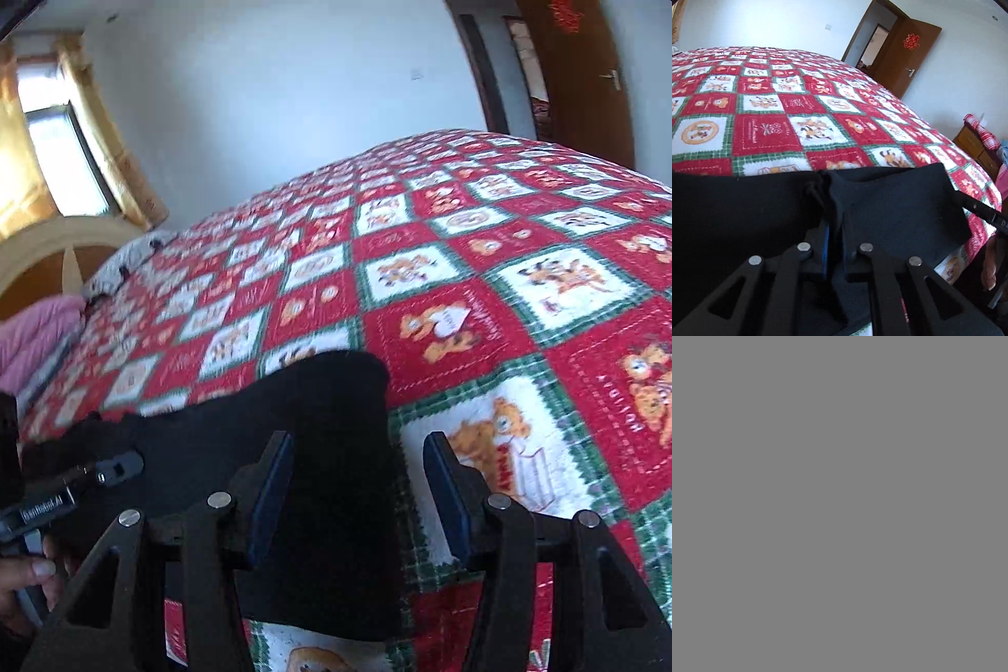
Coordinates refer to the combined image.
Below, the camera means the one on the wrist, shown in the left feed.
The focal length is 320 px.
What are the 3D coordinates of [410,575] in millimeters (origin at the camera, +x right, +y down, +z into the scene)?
(29, 98, 101)

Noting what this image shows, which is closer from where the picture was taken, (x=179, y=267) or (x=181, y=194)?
(x=179, y=267)

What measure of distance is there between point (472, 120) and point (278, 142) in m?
1.473

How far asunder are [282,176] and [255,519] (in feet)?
8.074

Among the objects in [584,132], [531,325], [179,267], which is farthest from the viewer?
[584,132]

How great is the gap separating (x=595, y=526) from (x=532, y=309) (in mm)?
144

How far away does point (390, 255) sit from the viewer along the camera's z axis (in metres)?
0.319

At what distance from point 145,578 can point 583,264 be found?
27.2 cm

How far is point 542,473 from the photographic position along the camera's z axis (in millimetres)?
99

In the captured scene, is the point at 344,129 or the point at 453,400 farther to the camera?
the point at 344,129

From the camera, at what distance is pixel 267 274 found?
0.451 meters

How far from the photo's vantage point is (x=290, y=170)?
2.133m

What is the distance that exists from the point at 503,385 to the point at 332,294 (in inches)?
7.49

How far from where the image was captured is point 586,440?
96 millimetres

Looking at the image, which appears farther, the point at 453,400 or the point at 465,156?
the point at 465,156

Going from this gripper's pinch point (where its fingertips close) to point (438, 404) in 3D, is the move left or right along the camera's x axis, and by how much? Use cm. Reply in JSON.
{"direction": "right", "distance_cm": 4.3}

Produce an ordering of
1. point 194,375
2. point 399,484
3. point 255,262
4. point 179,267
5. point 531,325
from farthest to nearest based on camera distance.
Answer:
point 179,267 → point 255,262 → point 194,375 → point 531,325 → point 399,484

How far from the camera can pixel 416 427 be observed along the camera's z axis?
0.151 m

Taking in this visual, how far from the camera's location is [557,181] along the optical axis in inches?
14.40

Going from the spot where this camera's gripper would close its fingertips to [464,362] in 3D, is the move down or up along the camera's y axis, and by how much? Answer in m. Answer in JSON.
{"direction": "up", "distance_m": 0.030}

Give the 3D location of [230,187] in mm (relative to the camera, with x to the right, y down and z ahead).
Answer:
(-828, -1155, 2177)

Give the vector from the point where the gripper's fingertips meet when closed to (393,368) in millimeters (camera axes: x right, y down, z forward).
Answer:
(25, -25, 63)

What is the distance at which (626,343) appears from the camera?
4.35 inches

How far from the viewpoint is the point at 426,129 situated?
1934 mm

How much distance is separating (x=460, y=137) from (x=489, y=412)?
101.3 cm

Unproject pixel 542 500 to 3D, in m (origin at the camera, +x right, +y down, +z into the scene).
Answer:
(0.080, 0.063, 0.091)

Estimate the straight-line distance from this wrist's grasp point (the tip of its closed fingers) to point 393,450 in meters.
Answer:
0.031
